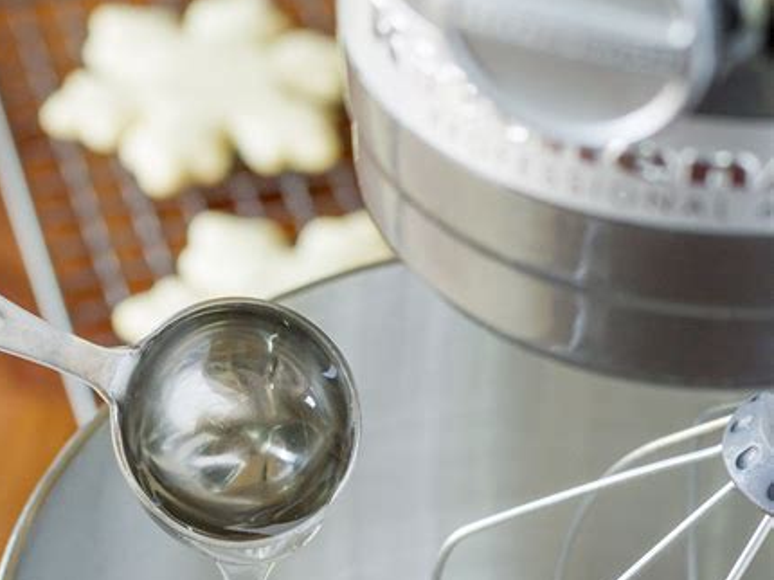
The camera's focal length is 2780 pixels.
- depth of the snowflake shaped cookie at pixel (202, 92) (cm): 80
